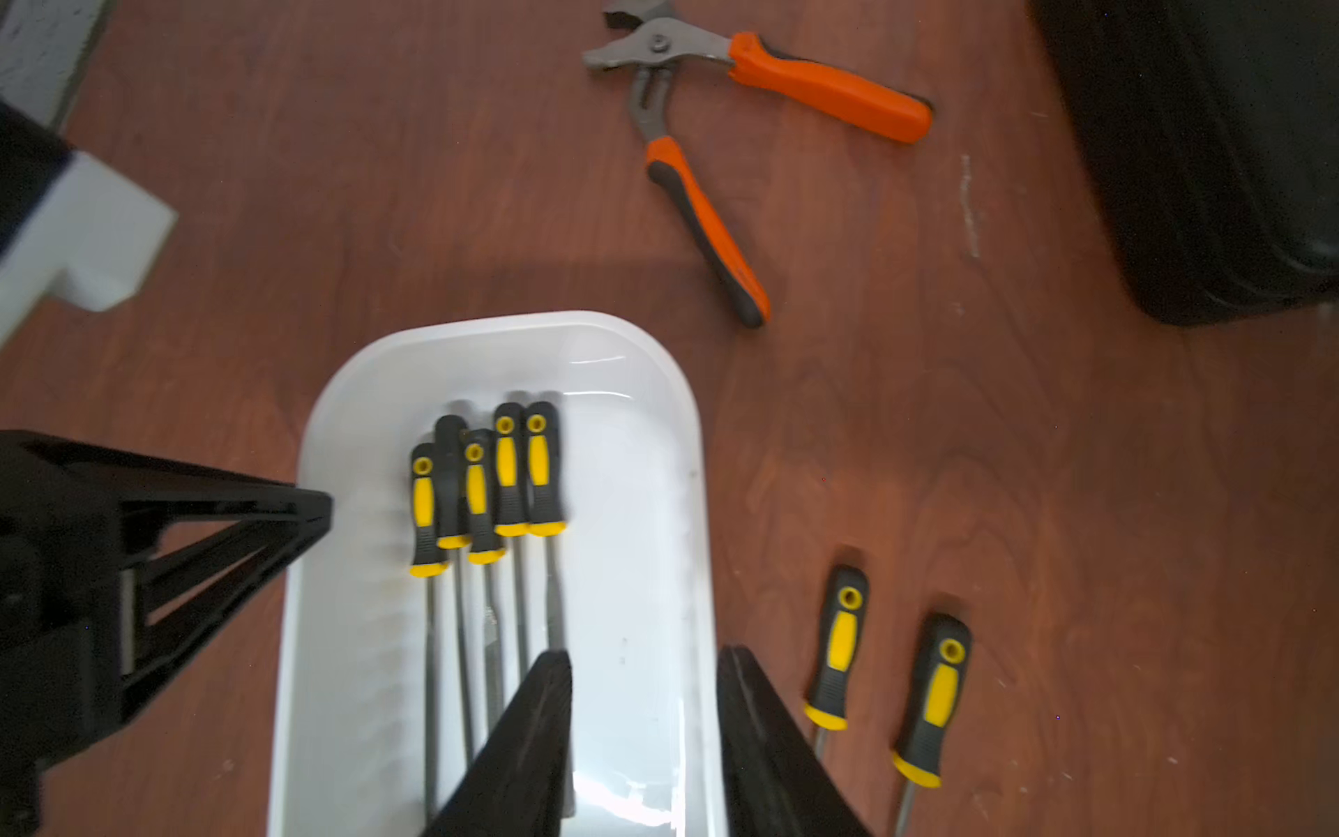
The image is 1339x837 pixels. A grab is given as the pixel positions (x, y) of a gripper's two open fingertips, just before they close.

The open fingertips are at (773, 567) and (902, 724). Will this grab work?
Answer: No

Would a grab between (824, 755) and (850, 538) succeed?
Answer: Yes

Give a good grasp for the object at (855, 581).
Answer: [[790, 628], [879, 656]]

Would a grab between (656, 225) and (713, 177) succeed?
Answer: Yes

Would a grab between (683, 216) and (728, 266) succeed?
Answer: No

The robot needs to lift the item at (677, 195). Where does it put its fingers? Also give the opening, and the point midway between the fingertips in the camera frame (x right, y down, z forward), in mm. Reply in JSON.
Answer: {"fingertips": [[674, 257], [736, 223]], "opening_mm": 36, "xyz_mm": [27, -84, 244]}

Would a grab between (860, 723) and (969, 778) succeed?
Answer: Yes

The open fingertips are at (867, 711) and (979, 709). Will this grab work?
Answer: Yes

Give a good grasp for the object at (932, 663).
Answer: [[879, 673], [977, 711]]

